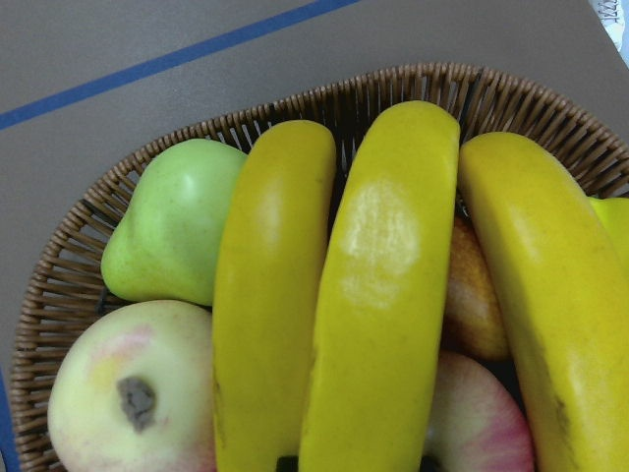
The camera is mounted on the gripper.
depth from camera for the spot at [356, 251]
Answer in a sentence.
=> The spot at [356, 251] appears at a camera distance of 5.0 inches.
depth from camera for the spot at [489, 76]
Answer in a sentence.
=> The spot at [489, 76] appears at a camera distance of 8.8 inches.
depth from camera for the spot at [579, 76]
Answer in a sentence.
=> The spot at [579, 76] appears at a camera distance of 10.5 inches.
depth from camera for the spot at [373, 99]
Answer in a sentence.
=> The spot at [373, 99] appears at a camera distance of 9.0 inches.
depth from camera for the spot at [149, 77]
Answer in a sentence.
=> The spot at [149, 77] appears at a camera distance of 10.9 inches.
depth from camera for the spot at [116, 129]
Answer in a sentence.
=> The spot at [116, 129] appears at a camera distance of 10.6 inches.
